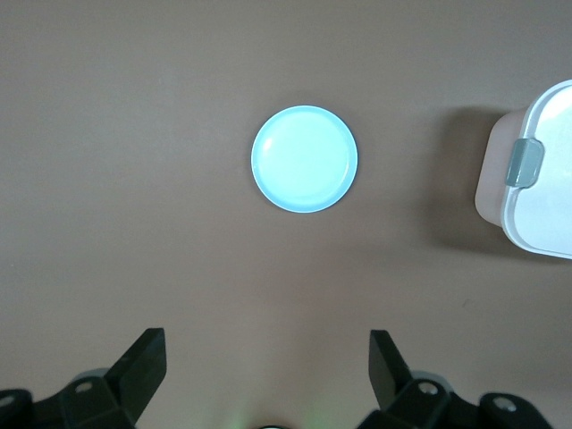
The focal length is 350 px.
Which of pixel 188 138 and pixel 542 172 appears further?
pixel 188 138

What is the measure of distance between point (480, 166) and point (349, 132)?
0.806 feet

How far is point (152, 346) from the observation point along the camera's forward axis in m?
0.136

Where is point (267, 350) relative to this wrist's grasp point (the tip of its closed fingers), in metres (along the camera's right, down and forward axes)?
(-0.032, 0.202, 0.524)

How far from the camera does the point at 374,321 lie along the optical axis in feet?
2.209

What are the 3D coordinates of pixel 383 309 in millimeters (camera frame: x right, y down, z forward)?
(184, 177, 669)

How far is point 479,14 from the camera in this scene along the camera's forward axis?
0.579m

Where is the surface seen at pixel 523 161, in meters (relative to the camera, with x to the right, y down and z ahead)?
(0.315, -0.077, 0.461)

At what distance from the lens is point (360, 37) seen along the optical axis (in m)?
0.590

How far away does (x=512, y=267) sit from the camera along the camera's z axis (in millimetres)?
649

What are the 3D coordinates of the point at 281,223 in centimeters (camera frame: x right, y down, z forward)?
(-1.3, 1.0, 64.7)

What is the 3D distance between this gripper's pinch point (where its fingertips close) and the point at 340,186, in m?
0.481

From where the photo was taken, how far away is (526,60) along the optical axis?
589 millimetres

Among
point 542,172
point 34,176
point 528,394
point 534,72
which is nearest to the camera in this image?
point 542,172

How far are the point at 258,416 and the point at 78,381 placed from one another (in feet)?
2.318

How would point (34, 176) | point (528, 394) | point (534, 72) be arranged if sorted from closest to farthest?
point (534, 72) → point (34, 176) → point (528, 394)

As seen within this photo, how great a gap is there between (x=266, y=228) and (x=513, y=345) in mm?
536

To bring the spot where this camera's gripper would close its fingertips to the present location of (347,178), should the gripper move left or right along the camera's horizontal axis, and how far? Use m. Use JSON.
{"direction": "right", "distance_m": 0.114}

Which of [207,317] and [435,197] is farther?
[207,317]

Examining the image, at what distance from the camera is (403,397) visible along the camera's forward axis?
0.338ft

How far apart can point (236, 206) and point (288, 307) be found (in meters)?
0.219

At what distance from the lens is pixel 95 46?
603mm

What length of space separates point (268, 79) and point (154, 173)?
268 millimetres

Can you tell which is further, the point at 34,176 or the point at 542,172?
the point at 34,176

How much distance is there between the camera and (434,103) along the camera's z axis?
60.5 cm

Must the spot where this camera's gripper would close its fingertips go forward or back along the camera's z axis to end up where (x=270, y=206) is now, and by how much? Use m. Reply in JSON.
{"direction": "forward", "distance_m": 0.477}

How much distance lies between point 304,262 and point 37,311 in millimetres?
544
